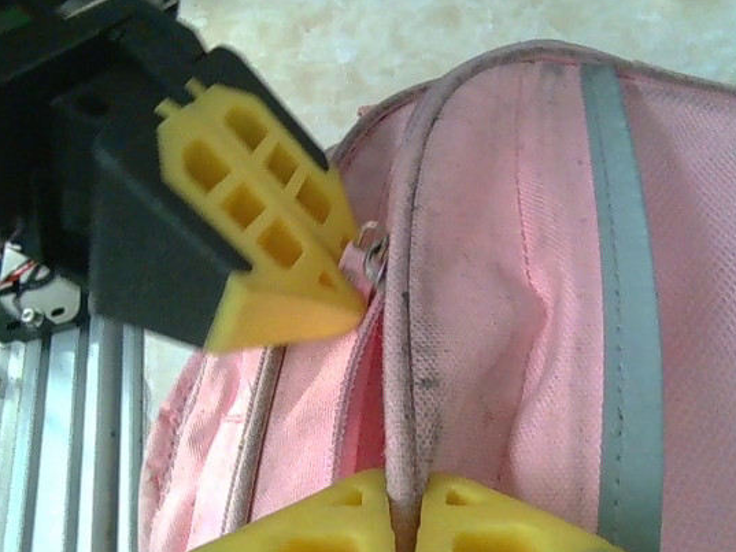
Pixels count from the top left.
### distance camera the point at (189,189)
113 millimeters.

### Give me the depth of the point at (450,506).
The camera is 76 millimeters from the point at (450,506).

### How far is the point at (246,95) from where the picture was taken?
Around 133 millimeters.

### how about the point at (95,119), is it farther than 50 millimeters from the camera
Yes.

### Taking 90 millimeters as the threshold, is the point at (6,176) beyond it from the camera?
Yes.

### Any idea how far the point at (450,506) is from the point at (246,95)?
Close to 104 millimeters.

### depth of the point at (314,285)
That's 126 millimeters.

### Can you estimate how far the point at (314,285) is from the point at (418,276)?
It's about 28 millimeters.

